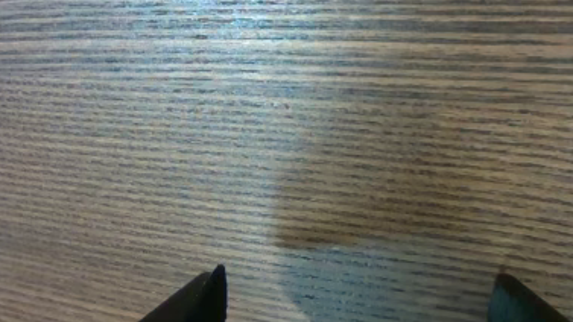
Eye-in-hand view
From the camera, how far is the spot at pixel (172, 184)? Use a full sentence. The depth of the spot at pixel (172, 184) is 11.6 cm.
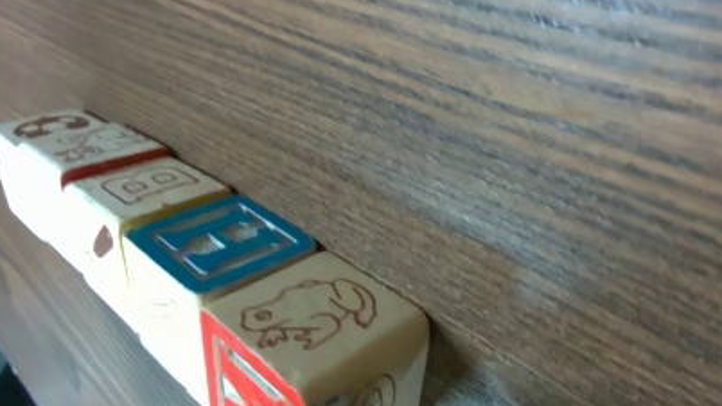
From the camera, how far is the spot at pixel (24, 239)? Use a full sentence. The depth of the spot at pixel (24, 239) is 32.2 cm.
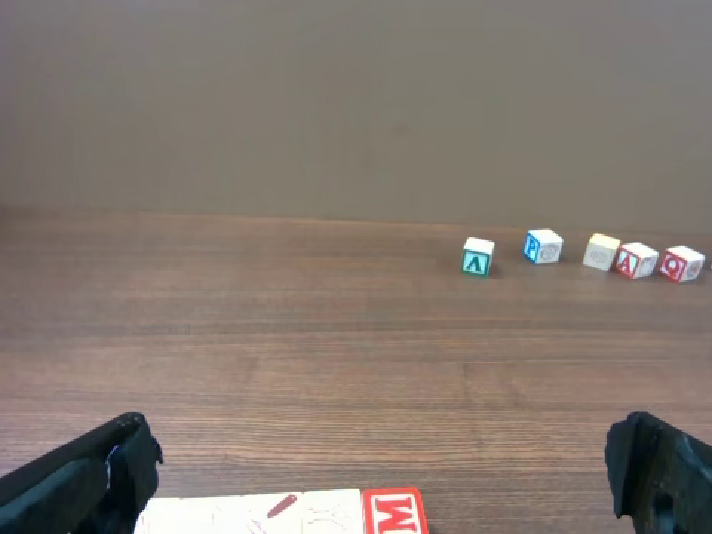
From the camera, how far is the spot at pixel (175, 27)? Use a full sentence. The depth of the spot at pixel (175, 27) is 50.9 cm.
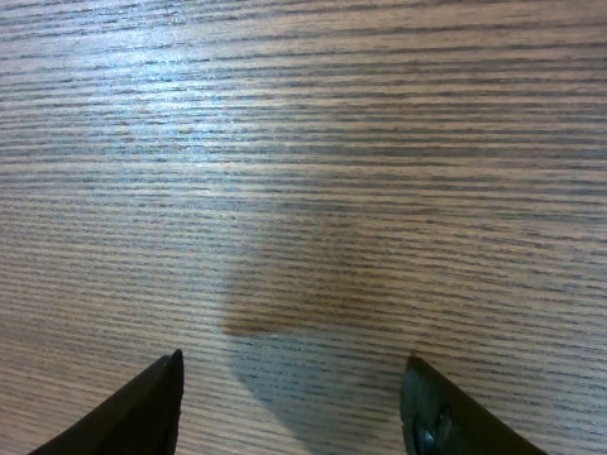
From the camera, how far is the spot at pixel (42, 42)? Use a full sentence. The depth of the spot at pixel (42, 42) is 9.5 cm.
